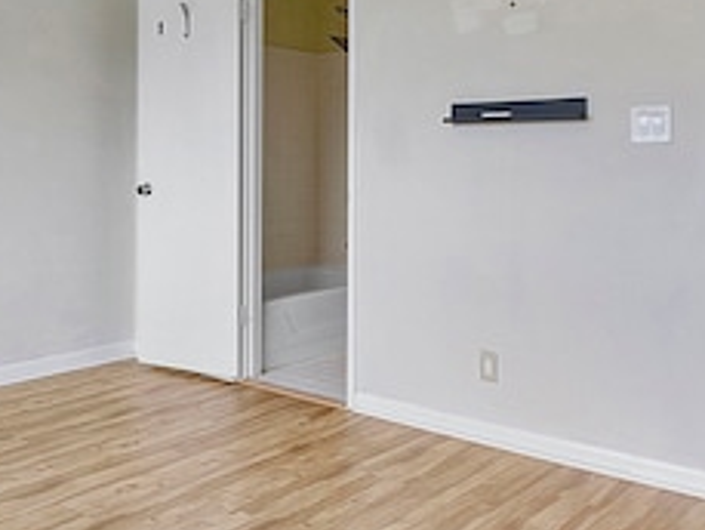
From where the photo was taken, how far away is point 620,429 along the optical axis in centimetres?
321

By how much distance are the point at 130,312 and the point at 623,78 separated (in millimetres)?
2785

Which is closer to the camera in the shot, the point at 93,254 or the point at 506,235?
the point at 506,235

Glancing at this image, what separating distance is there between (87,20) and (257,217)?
4.40 feet

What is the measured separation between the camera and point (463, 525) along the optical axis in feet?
9.25

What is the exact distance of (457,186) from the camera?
11.4ft

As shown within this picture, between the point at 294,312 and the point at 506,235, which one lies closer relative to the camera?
the point at 506,235

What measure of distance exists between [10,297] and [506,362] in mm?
2334

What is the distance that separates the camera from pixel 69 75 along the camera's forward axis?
4.27 m

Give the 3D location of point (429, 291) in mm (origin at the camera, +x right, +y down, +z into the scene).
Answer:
(283, 88, 3610)

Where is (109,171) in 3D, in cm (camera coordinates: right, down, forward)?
(-128, -50, 450)

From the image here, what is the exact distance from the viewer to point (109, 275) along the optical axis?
15.0 feet

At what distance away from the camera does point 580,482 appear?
125 inches

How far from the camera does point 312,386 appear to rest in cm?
425

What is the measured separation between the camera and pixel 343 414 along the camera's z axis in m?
3.85

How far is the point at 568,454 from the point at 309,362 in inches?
66.4

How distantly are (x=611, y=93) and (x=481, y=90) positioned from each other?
491 mm

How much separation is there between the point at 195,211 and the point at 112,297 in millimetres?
700

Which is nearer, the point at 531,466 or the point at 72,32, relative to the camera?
the point at 531,466

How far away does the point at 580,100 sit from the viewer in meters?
3.13

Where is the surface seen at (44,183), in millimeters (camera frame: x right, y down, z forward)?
(-1533, -408, 4242)
